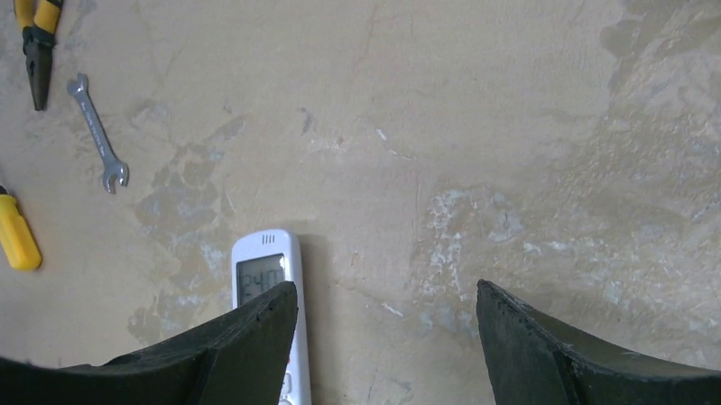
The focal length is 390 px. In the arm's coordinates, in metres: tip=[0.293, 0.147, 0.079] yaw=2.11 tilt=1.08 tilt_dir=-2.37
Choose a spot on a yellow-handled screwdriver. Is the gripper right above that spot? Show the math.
Yellow-handled screwdriver: at (23, 252)
Spot straight below the gripper: (432, 295)
Gap right in the picture ≈ -0.344 m
Gap up in the picture ≈ 0.038 m
Picture right, in the arm's axes = (cos(yaw), sin(yaw)) = (cos(2.11), sin(2.11)) = (-0.513, 0.858)
Picture up, in the arm's axes = (-sin(yaw), cos(yaw)) = (-0.858, -0.513)
Move = gap right × picture right + gap up × picture up = -0.344 × (-0.513, 0.858) + 0.038 × (-0.858, -0.513) = (0.144, -0.315) m
Goal = tip + move = (0.293, 0.147) + (0.144, -0.315) = (0.437, -0.168) m
Length of the move = √(0.144² + (-0.315)²) = 0.346 m
Lined up (within 0.02 m)? 0.346 ≥ 0.02, so no
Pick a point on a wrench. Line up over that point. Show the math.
Wrench: at (115, 167)
Spot straight below the gripper: (432, 295)
Gap right in the picture ≈ -0.255 m
Gap up in the picture ≈ 0.102 m
Picture right, in the arm's axes = (cos(yaw), sin(yaw)) = (cos(2.11), sin(2.11)) = (-0.513, 0.858)
Picture up, in the arm's axes = (-sin(yaw), cos(yaw)) = (-0.858, -0.513)
Move = gap right × picture right + gap up × picture up = -0.255 × (-0.513, 0.858) + 0.102 × (-0.858, -0.513) = (0.043, -0.271) m
Goal = tip + move = (0.293, 0.147) + (0.043, -0.271) = (0.336, -0.124) m
Length of the move = √(0.043² + (-0.271)²) = 0.274 m
Lined up before the move (within 0.02 m)? 0.274 ≥ 0.02, so no
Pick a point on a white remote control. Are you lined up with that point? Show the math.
White remote control: at (266, 252)
Spot straight below the gripper: (432, 295)
Gap right in the picture ≈ -0.088 m
Gap up in the picture ≈ 0.025 m
Picture right, in the arm's axes = (cos(yaw), sin(yaw)) = (cos(2.11), sin(2.11)) = (-0.513, 0.858)
Picture up, in the arm's axes = (-sin(yaw), cos(yaw)) = (-0.858, -0.513)
Move = gap right × picture right + gap up × picture up = -0.088 × (-0.513, 0.858) + 0.025 × (-0.858, -0.513) = (0.024, -0.088) m
Goal = tip + move = (0.293, 0.147) + (0.024, -0.088) = (0.317, 0.059) m
Length of the move = √(0.024² + (-0.088)²) = 0.091 m
Lined up (within 0.02 m)? 0.091 ≥ 0.02, so no
